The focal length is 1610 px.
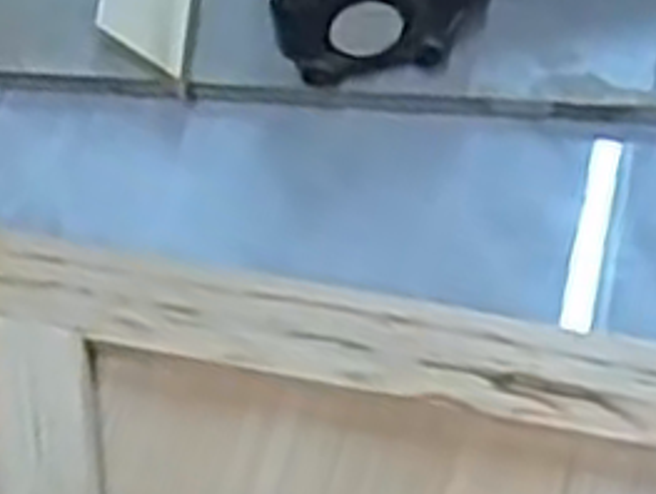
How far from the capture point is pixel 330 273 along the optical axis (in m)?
0.44

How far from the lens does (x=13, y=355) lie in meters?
0.41

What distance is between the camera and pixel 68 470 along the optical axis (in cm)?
38.5

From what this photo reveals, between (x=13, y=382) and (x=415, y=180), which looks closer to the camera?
(x=13, y=382)

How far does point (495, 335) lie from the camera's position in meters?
0.40

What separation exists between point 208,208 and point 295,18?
0.06 meters

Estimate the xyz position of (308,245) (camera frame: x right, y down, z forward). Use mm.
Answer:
(-5, 0, 444)

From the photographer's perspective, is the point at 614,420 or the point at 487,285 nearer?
the point at 614,420

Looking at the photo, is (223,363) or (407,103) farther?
(407,103)

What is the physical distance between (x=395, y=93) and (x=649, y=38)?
2.97 inches

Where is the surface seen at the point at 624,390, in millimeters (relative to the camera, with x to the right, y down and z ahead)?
(70, 34, 383)

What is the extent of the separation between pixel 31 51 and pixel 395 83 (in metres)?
0.11

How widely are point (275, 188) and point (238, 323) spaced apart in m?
0.06

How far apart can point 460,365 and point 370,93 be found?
0.10 meters

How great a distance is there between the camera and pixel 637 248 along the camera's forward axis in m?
0.42

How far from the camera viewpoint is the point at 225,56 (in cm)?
47.6

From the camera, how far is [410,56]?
0.45 metres

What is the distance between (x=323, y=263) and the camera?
0.44 metres

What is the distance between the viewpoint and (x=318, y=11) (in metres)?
0.43

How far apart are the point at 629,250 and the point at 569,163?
34mm

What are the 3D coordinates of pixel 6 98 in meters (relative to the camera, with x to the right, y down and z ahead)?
(-0.094, -0.044, 0.478)
